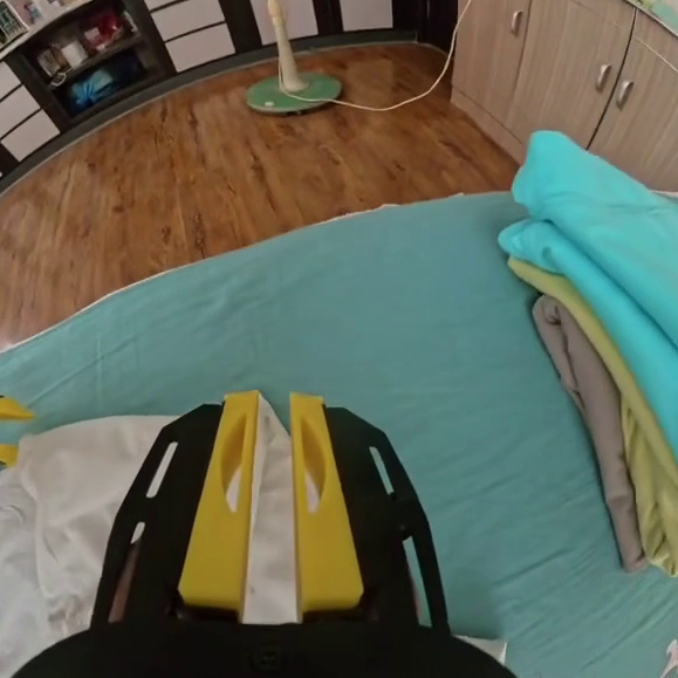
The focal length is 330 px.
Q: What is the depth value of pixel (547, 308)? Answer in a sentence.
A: The picture puts pixel (547, 308) at a depth of 0.274 m.
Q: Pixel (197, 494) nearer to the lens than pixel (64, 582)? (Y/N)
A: Y
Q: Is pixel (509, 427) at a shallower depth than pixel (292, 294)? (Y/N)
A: Y
